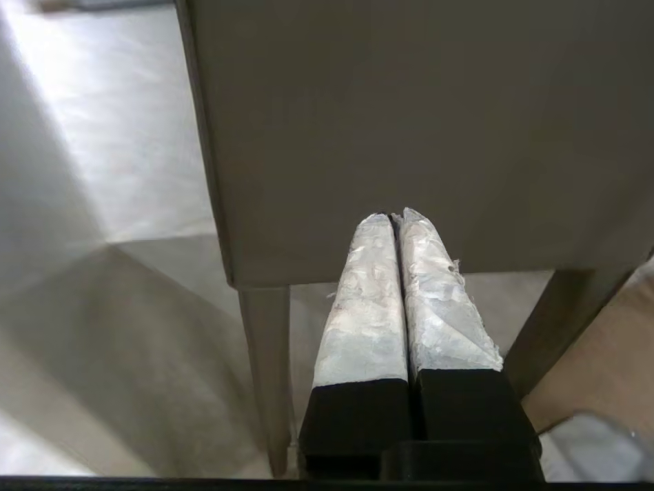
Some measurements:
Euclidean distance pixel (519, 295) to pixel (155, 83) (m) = 1.3
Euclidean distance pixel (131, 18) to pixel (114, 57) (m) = 0.2
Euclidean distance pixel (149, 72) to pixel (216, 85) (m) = 1.5
